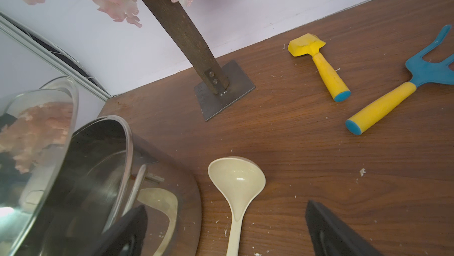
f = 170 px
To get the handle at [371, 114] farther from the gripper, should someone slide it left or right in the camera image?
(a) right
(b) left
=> (a)
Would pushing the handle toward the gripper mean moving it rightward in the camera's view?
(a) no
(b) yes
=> (a)
